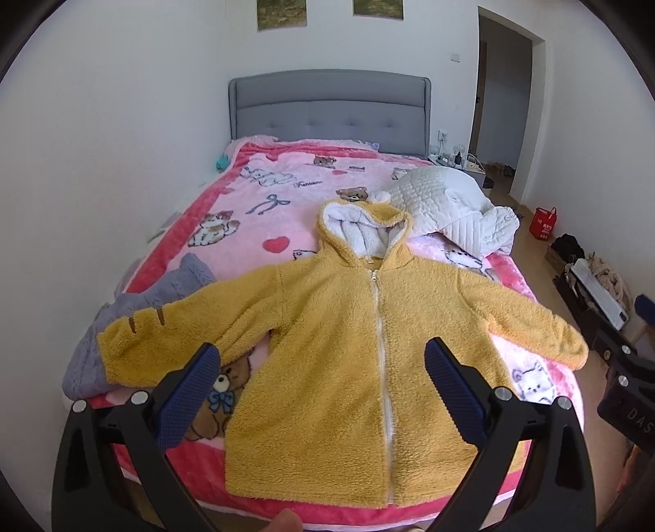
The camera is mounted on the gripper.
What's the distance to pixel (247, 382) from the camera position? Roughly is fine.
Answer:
Approx. 0.4 metres.
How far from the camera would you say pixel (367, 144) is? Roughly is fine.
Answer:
Approx. 1.5 metres.
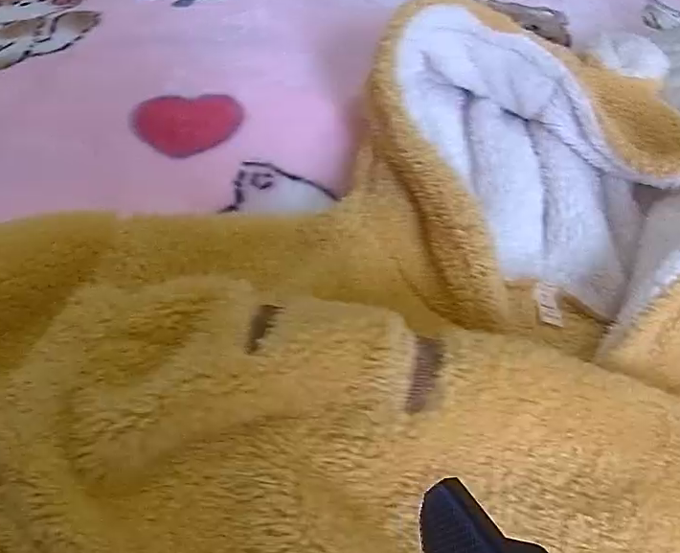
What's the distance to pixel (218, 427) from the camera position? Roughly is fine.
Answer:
Approx. 0.2 metres.
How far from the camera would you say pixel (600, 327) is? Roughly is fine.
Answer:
Approx. 0.3 metres.
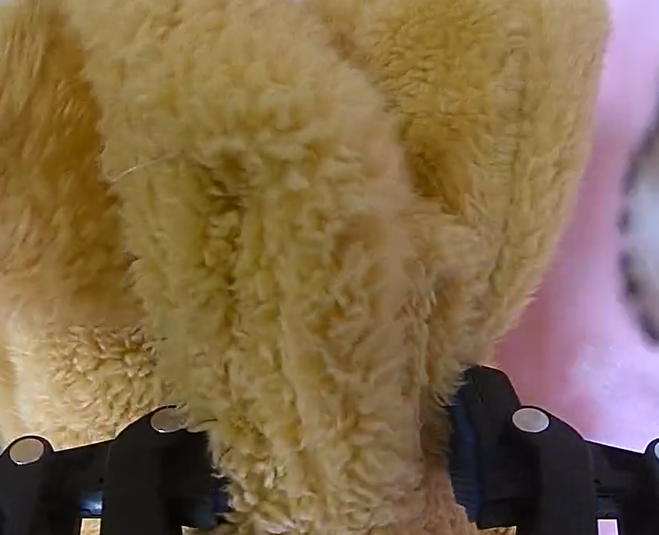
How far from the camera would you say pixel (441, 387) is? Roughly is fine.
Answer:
Approx. 0.1 metres.
